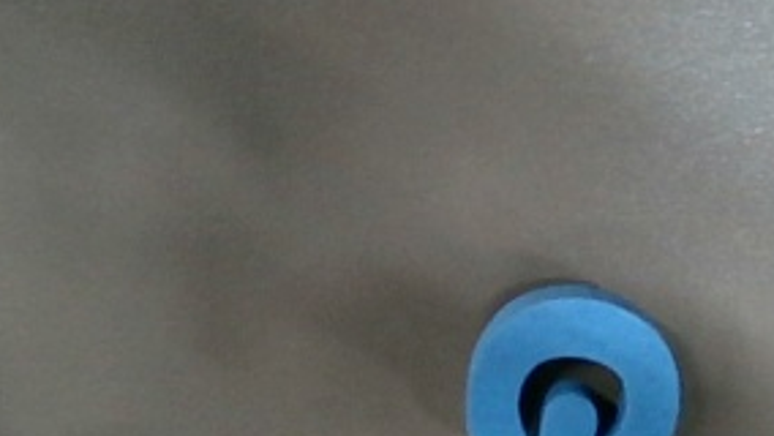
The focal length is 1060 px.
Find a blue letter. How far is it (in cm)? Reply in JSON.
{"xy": [568, 396], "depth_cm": 15.4}
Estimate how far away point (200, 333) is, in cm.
16.1
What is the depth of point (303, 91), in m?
0.155
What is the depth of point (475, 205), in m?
0.158
